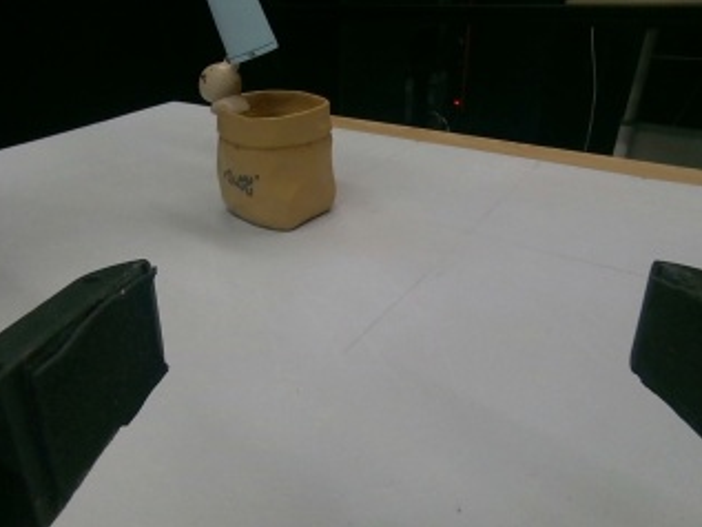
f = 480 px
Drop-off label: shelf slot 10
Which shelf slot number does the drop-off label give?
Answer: The label gives shelf slot 10.
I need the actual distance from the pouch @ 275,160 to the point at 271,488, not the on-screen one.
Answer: 19.6 cm
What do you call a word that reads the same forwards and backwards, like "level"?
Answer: A word that reads the same in both directions is called a palindrome.
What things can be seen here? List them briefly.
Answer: Tan pot, small figure, light blue piece, white tabletop, dark gripper fingers
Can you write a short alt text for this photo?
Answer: A tan, sack-shaped pot with a small round-headed figure on its rim stands on a white tabletop between two dark gripper fingers.
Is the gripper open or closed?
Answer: The gripper is open, with its two fingers spread wide apart.
